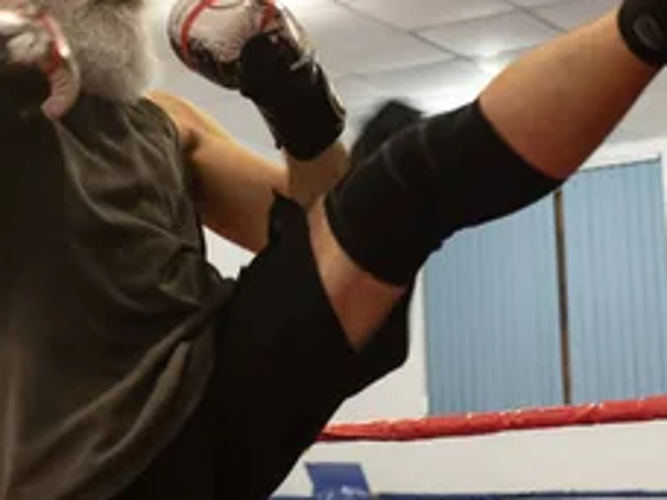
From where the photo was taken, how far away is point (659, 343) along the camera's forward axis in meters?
7.55

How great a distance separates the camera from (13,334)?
4.76 ft

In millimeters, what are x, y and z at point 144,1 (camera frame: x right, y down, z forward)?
(-193, -254, 1674)

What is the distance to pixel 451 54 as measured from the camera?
261 inches

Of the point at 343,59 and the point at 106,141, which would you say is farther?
the point at 343,59

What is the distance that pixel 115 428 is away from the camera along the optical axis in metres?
1.40

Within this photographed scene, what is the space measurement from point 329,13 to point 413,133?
4.76 m

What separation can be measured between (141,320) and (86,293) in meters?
0.06

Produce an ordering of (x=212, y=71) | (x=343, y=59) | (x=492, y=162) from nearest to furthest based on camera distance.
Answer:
(x=492, y=162) → (x=212, y=71) → (x=343, y=59)

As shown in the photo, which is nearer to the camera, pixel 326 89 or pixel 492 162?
pixel 492 162

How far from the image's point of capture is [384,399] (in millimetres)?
8461

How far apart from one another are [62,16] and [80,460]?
46cm

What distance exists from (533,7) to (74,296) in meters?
4.83

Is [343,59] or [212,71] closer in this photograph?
[212,71]

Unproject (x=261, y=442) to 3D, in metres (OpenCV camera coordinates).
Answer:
(-0.06, 0.17, 1.48)

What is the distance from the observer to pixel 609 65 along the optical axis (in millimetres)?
1237

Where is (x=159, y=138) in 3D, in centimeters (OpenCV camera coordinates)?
(-18, -12, 172)

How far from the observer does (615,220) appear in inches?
310

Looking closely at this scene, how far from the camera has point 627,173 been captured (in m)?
7.92

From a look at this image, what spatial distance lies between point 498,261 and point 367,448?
112cm

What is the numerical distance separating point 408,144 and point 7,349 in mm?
407

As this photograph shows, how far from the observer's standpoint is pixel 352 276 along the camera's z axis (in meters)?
1.37

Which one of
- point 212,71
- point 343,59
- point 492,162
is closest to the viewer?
point 492,162
